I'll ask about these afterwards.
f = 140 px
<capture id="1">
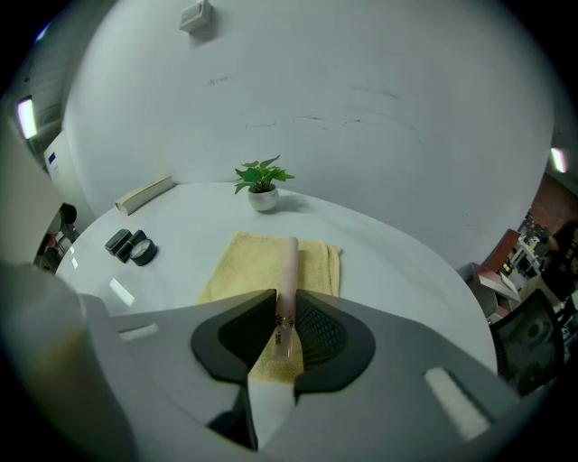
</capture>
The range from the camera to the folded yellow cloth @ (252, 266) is 16.3 centimetres.
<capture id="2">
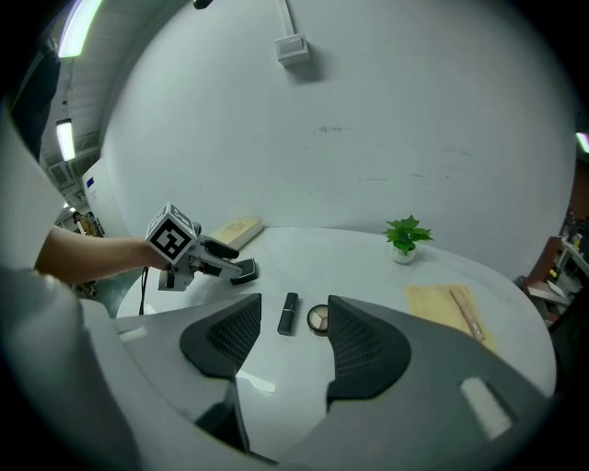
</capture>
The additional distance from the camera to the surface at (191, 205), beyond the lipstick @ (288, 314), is 42.9 centimetres.
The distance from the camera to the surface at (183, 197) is 63.9 centimetres.
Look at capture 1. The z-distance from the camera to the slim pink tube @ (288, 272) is 12.4 centimetres.
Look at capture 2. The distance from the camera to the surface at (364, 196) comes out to 40.2 centimetres.
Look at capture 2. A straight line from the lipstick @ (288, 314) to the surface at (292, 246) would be 22.5 centimetres long.
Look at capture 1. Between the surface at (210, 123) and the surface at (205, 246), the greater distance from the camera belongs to the surface at (210, 123).
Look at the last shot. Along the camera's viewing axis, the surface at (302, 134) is 36.6 centimetres out.
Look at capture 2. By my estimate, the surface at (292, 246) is 41.6 centimetres from the camera.
